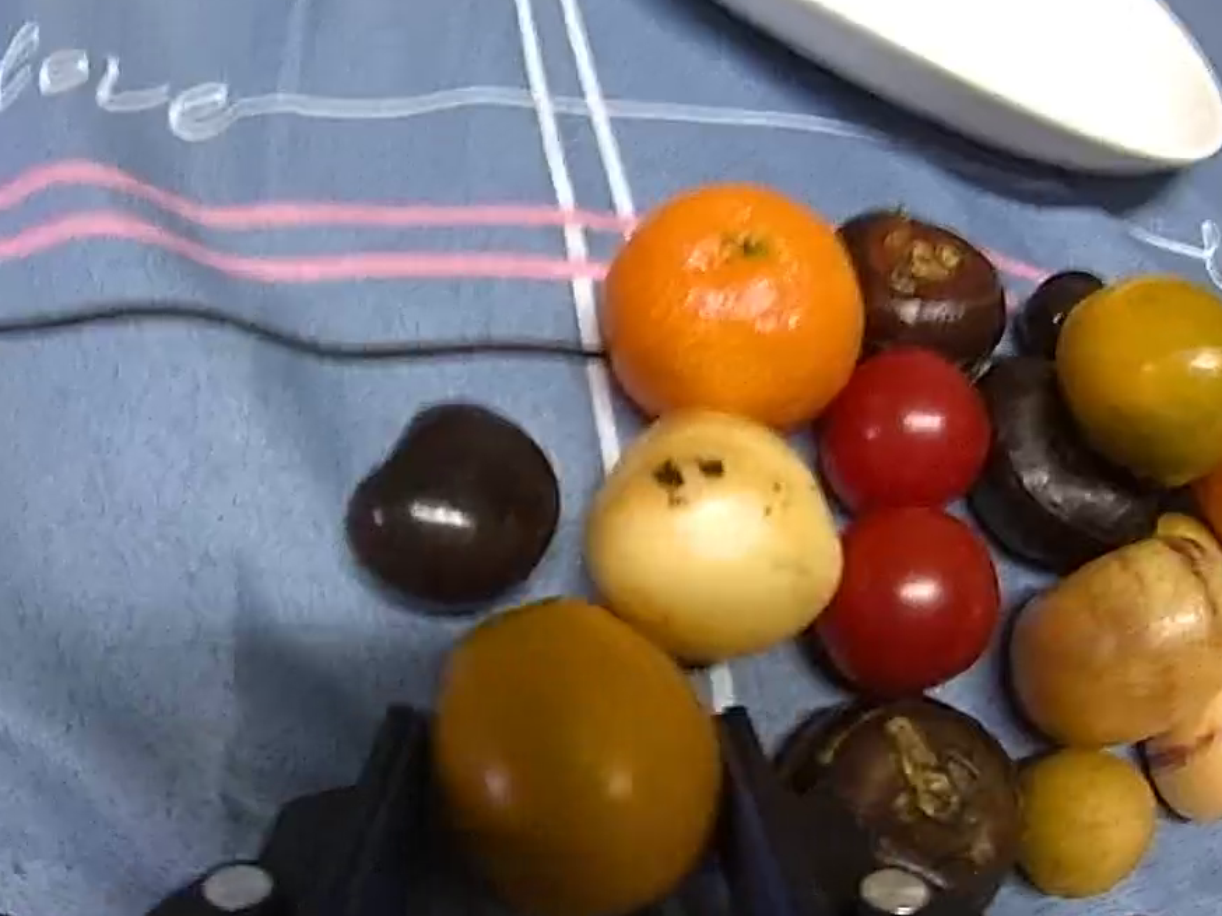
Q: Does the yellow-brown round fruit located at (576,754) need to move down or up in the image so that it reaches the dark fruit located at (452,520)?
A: up
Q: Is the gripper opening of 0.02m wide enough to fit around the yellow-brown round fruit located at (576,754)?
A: no
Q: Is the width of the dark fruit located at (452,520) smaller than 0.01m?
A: no
